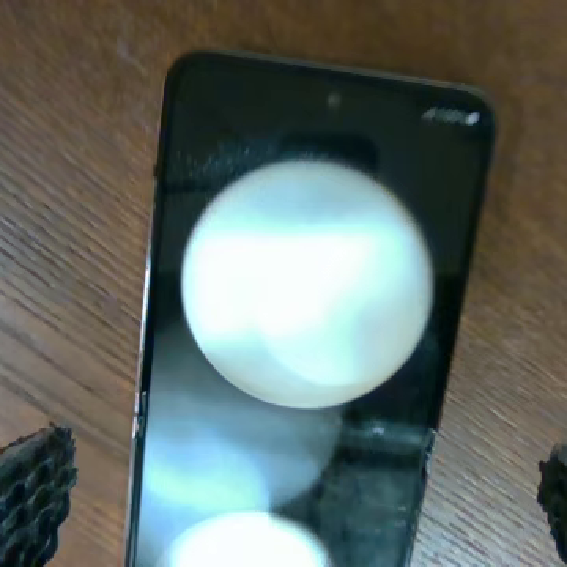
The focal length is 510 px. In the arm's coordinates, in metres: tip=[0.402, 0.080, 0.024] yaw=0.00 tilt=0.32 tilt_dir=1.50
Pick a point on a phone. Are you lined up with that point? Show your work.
Phone: pixel (323, 159)
Going straight down, the gripper lands at: (312, 404)
Error right in the image ~ 0.002 m
Error up in the image ~ 0.058 m
Image right, in the arm's axes = (cos(yaw), sin(yaw)) = (cos(0.00), sin(0.00)) = (1.000, 0.000)
Image up, in the arm's axes = (-sin(yaw), cos(yaw)) = (0.000, 1.000)
Move = error right * image right + error up * image up = 0.002 * (1.000, 0.000) + 0.058 * (0.000, 1.000) = (0.002, 0.058) m
New position = tip + move = (0.402, 0.080) + (0.002, 0.058) = (0.404, 0.138) m
Length of the move = sqrt(0.002**2 + 0.058**2) = 0.058 m
Lined up (within 0.02 m)? 0.058 >= 0.02, so no
